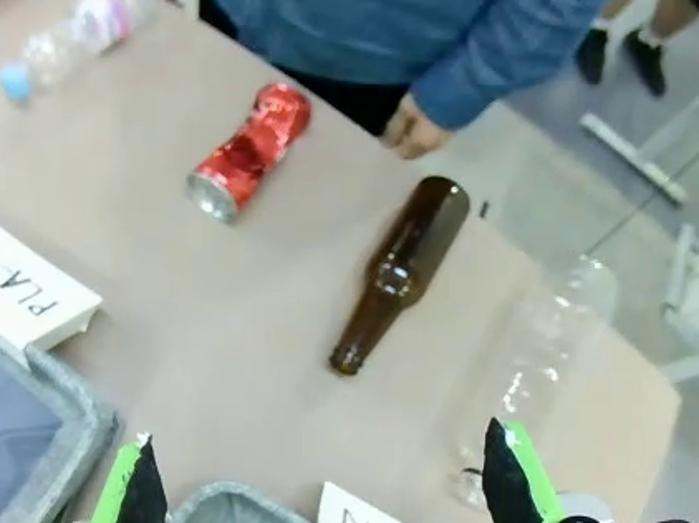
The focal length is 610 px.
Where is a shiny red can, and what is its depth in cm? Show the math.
Location: (250, 151)
Opposite edges: (202, 210), (296, 89)
Size in the image = √((296 - 202)² + (210 - 89)²) = 153 px
Real size ≈ 13.2 cm
Depth = focal length × real size / size in the image = 610 × 13.2 / 153 = 52.6 cm
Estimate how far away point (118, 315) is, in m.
0.465
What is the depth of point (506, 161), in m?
1.728
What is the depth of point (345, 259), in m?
0.521
